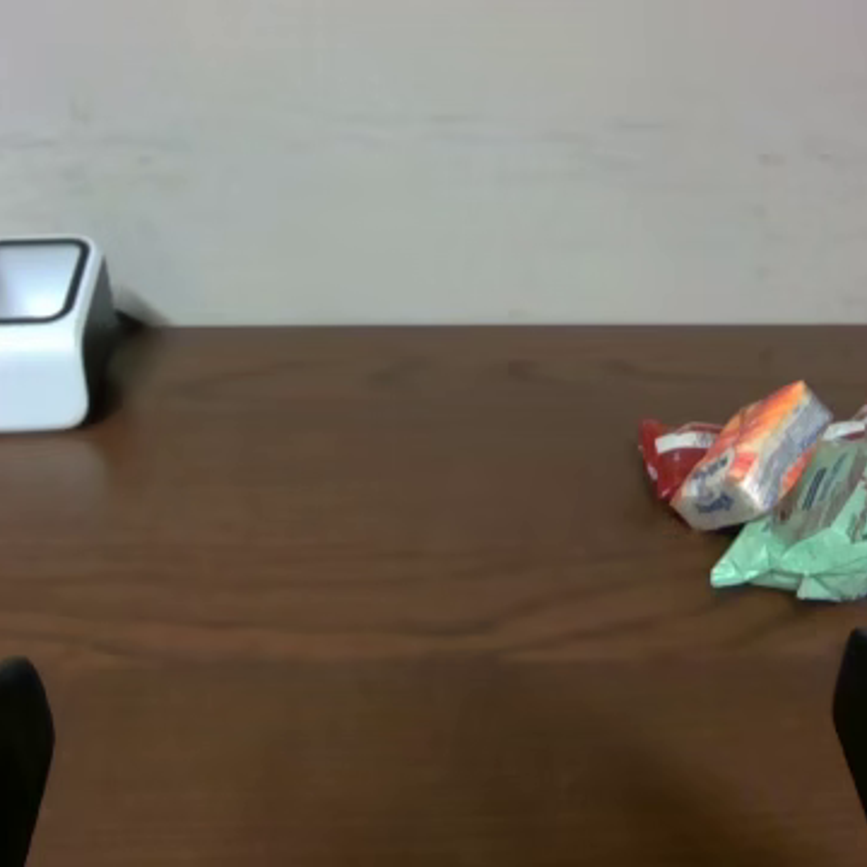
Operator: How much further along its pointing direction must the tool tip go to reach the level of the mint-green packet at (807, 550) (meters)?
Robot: I'd say 0.214 meters.
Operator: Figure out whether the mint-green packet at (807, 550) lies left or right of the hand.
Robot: The mint-green packet at (807, 550)? right.
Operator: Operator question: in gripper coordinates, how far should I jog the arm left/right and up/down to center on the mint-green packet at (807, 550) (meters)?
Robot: It's 0.165 meters right and 0.116 meters down in the gripper's frame.
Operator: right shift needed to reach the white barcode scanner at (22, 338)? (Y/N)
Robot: N.
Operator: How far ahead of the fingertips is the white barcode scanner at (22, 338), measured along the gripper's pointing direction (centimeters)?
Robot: Around 35.3 centimeters forward.
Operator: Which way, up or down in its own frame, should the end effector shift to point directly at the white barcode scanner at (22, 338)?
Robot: Go down.
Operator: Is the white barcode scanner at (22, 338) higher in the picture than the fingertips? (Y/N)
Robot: Y.
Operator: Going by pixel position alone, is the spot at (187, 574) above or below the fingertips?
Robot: The spot at (187, 574) appears above the fingertips in the photo.
